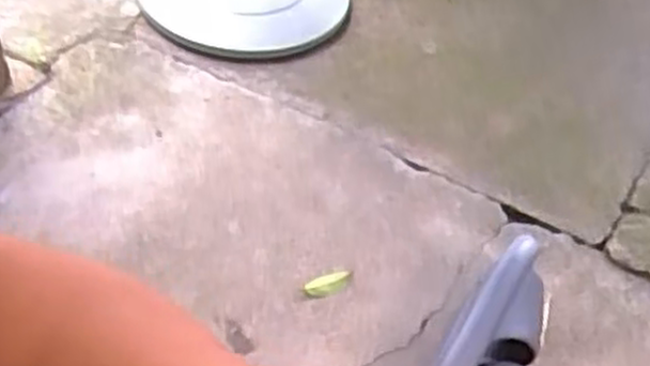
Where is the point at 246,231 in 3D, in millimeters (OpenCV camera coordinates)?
(-109, 68, 1141)

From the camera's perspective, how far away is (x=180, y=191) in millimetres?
1178

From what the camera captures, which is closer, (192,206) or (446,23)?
(192,206)

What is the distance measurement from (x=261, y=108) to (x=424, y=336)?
1.538 ft

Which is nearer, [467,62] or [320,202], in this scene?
[320,202]

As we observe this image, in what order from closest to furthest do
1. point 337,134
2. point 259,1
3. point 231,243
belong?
1. point 231,243
2. point 337,134
3. point 259,1

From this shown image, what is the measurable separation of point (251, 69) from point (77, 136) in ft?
1.036

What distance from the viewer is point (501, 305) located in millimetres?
1002

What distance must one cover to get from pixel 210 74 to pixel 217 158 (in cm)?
18.5

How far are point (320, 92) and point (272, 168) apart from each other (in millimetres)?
202

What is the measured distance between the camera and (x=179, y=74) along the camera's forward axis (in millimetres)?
1341

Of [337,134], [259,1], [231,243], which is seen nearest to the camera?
[231,243]

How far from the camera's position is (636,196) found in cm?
130.6

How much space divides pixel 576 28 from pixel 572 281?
623 millimetres

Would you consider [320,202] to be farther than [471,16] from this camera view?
No

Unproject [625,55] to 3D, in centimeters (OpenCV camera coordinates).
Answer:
(53.8, -22.9, 154.1)

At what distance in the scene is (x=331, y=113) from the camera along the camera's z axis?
135.4 cm

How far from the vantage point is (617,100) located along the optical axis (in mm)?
1524

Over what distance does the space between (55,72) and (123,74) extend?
0.111 metres

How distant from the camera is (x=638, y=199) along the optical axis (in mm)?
1303

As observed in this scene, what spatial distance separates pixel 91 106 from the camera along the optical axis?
1261mm

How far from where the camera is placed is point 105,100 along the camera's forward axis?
4.297 feet

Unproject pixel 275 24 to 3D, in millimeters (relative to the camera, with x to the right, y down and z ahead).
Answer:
(-88, -277, 1444)
